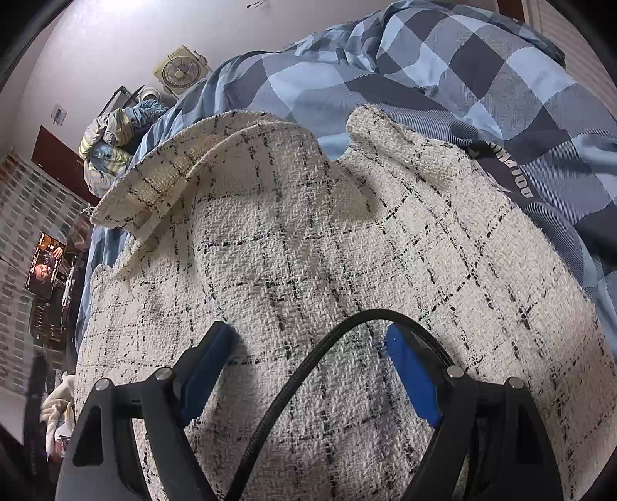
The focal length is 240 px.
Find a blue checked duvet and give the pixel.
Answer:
(424, 58)

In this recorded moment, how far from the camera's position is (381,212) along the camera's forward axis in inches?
5.03

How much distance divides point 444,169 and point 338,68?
0.186 metres

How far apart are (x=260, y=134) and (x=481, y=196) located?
125 mm

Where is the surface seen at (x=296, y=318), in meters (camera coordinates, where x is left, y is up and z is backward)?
(0.006, -0.027, -0.106)

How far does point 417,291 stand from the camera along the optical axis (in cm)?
10.7

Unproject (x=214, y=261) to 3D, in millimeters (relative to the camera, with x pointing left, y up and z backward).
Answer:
(50, 0, -116)

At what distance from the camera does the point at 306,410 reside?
0.085m

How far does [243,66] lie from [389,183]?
0.317m

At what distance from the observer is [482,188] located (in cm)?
8.8

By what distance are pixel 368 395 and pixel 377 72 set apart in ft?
1.404

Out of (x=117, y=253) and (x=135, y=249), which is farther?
(x=117, y=253)

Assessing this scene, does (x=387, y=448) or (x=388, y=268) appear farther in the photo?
(x=388, y=268)

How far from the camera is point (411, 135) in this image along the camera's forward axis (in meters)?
0.116

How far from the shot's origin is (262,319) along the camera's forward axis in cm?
10.5

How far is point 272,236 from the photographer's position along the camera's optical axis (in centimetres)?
12.0

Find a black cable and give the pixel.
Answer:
(347,328)

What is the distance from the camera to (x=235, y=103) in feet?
0.819
